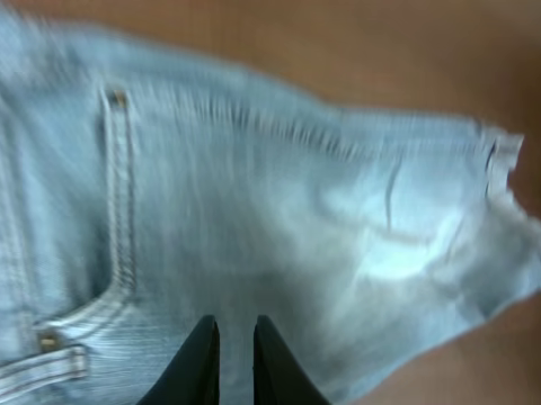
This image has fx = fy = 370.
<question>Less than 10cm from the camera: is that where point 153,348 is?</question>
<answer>No</answer>
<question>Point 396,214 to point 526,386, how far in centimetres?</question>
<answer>30.3</answer>
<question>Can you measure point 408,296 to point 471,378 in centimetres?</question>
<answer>13.5</answer>
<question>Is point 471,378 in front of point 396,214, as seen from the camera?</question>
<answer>No</answer>
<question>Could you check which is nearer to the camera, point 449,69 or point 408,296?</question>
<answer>point 408,296</answer>
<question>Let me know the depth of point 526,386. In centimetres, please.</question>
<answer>44.9</answer>
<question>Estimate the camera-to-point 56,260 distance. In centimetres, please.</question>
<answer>18.0</answer>
